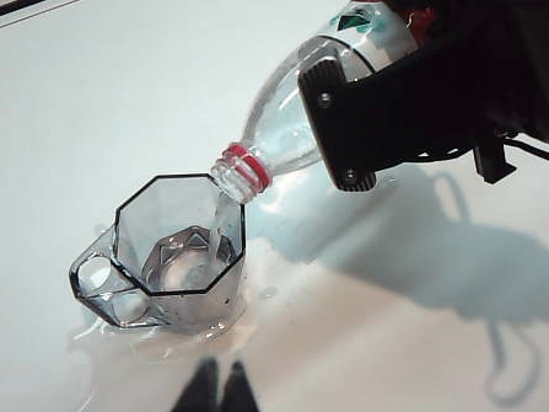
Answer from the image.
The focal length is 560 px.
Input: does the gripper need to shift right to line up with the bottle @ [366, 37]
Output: Yes
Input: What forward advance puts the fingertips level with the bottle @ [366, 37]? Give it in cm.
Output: 20.4
